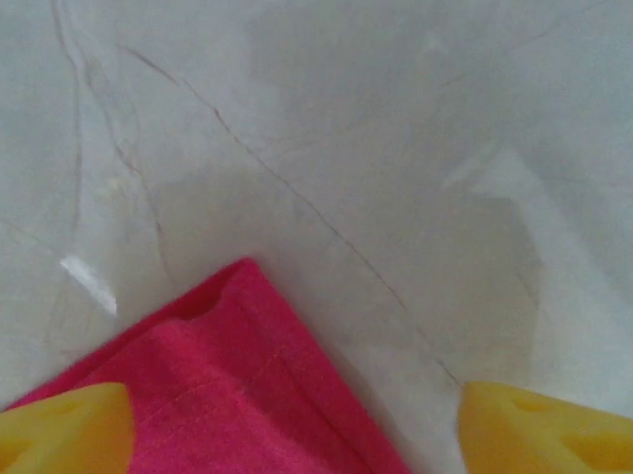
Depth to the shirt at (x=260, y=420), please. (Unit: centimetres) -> Approx. 9.7 cm.
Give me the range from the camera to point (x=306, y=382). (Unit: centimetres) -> Approx. 9.5 cm.
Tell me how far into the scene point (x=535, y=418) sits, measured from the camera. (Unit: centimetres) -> Approx. 7.6 cm.
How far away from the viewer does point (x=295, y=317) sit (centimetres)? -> Approx. 9.4 cm.
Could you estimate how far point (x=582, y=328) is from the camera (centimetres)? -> Approx. 9.3 cm.
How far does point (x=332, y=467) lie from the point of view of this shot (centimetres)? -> Approx. 9.9 cm.
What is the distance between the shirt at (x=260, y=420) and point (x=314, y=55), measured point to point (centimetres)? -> Approx. 7.0 cm.
